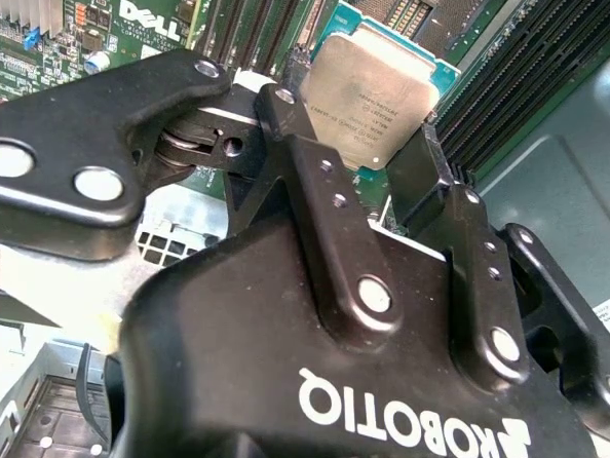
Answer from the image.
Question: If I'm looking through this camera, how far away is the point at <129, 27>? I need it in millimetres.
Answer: About 182 millimeters

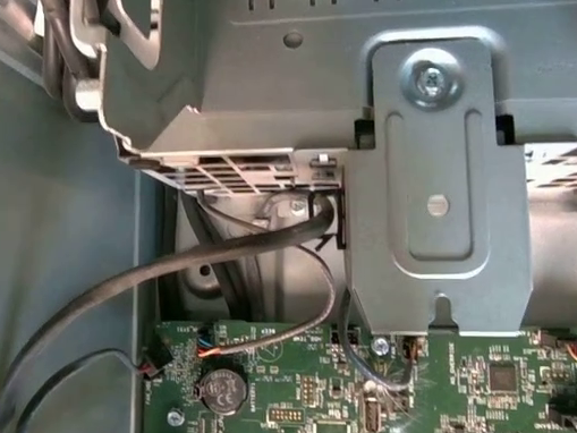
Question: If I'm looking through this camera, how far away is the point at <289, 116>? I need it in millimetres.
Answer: About 120 millimeters

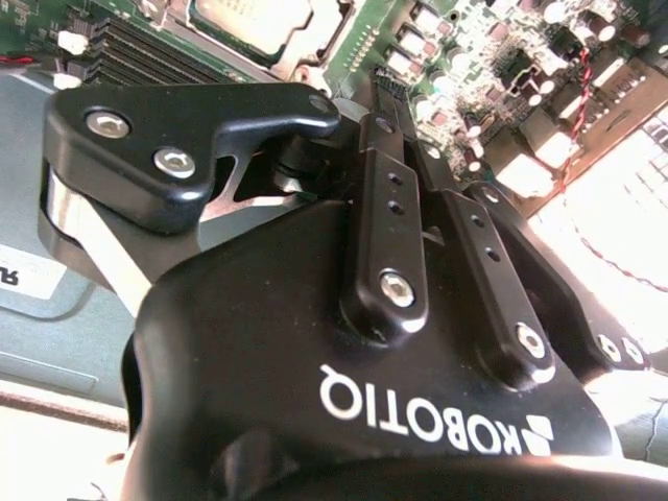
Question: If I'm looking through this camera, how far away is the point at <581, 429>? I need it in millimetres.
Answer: About 69 millimeters

